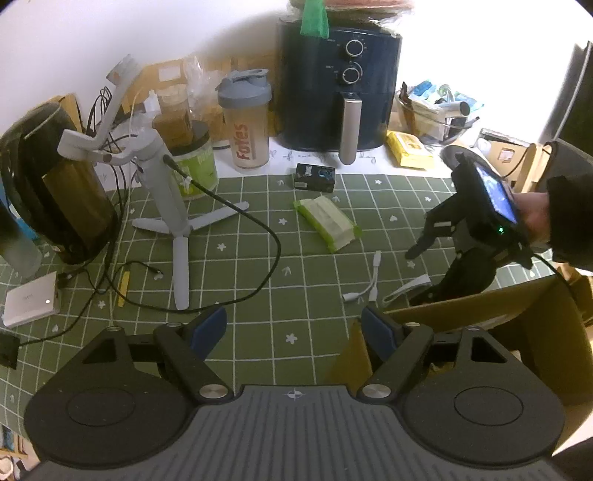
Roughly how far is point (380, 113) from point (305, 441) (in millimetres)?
592

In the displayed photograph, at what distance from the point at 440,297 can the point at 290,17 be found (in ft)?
1.753

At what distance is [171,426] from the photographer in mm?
45

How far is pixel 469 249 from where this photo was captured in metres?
0.261

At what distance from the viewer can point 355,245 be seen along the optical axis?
1.388ft

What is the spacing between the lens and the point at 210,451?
4.1 cm

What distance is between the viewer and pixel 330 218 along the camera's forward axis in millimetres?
427

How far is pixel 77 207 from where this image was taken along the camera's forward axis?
0.342 meters

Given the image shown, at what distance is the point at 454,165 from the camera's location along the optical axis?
22.25 inches

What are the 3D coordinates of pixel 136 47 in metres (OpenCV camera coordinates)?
(-0.504, -0.642, 0.596)

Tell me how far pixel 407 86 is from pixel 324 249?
1.499ft

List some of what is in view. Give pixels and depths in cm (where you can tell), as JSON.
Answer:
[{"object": "dark air fryer", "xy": [341, 93], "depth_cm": 44.4}, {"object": "small white cable", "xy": [376, 261]}, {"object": "cardboard box", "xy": [482, 315], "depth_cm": 21.4}, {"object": "white strap", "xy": [408, 287], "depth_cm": 37.3}, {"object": "green mat", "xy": [259, 237], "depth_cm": 42.8}]

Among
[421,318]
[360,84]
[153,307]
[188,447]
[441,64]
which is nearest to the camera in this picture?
[188,447]

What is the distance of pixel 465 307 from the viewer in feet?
0.646

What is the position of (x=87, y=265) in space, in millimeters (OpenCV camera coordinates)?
(-359, 32, 378)

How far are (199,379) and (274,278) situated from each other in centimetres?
32.1

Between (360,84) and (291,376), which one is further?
(360,84)

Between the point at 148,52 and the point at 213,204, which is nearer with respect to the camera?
the point at 213,204
